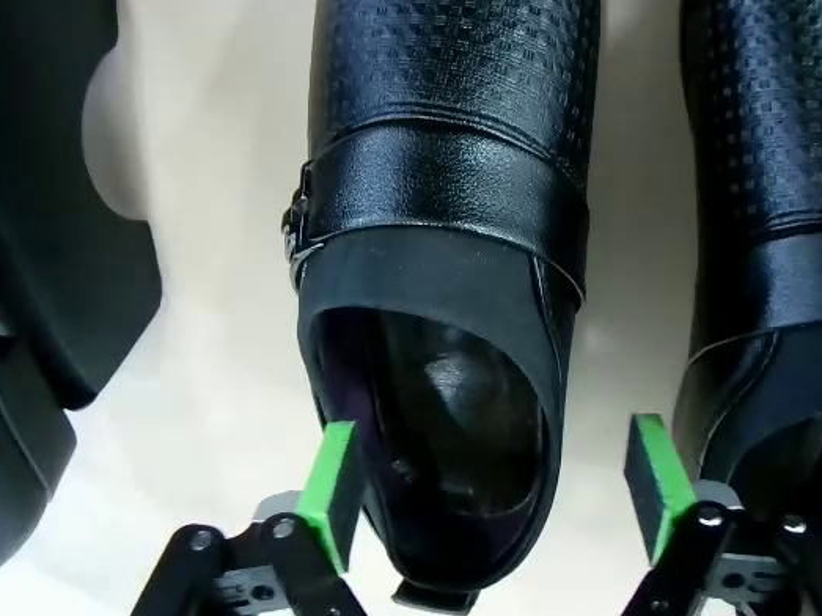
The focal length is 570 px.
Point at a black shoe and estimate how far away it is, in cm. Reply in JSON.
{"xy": [436, 220], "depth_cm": 12.0}
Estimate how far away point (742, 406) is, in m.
0.119
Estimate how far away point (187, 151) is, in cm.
20.6
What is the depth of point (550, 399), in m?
0.125
